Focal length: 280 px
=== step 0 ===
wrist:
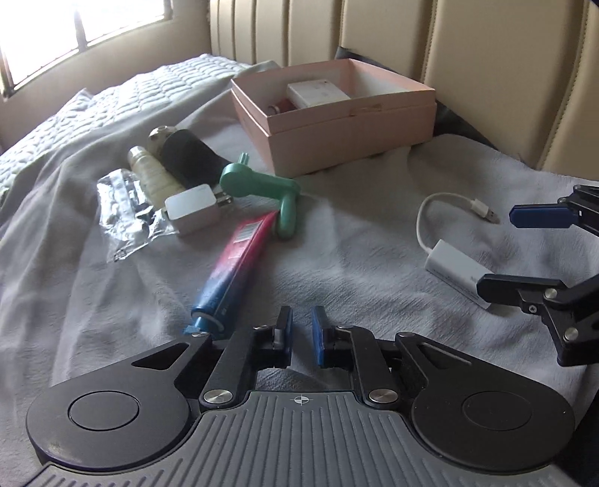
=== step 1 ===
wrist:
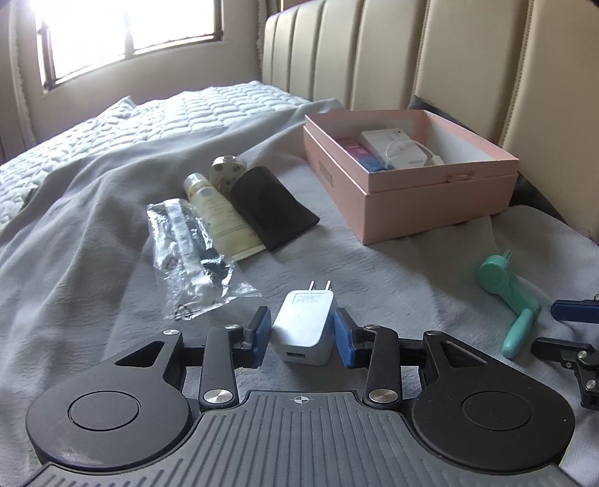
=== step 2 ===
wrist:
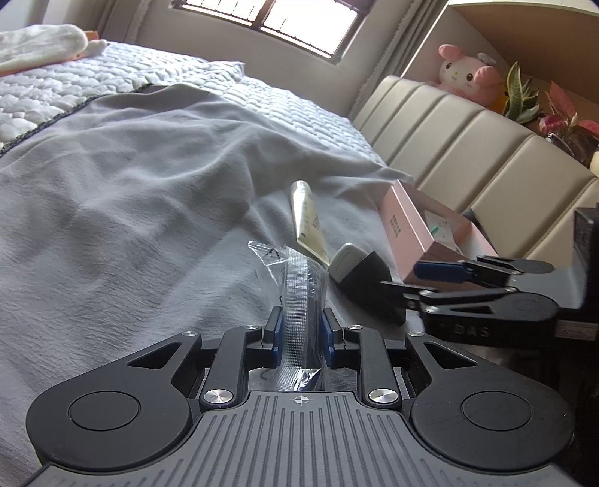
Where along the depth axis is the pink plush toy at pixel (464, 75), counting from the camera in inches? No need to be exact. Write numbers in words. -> thirty-six inches
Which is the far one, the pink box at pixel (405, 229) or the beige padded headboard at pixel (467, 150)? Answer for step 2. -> the beige padded headboard
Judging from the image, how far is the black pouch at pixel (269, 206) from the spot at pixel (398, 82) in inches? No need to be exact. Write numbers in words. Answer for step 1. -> fourteen inches
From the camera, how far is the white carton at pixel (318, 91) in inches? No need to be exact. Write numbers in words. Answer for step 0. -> fourteen inches
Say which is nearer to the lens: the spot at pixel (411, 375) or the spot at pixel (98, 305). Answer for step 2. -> the spot at pixel (411, 375)
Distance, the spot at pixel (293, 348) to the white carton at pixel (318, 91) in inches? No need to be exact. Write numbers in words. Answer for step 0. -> thirteen inches
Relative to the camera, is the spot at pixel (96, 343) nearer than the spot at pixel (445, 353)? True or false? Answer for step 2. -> false
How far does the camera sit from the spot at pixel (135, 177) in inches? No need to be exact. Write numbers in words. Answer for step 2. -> nine inches
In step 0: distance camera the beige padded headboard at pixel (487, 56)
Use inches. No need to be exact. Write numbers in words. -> eight inches
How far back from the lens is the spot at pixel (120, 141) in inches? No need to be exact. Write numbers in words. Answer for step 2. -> ten inches
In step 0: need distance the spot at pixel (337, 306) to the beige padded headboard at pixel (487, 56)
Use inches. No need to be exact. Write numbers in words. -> twelve inches
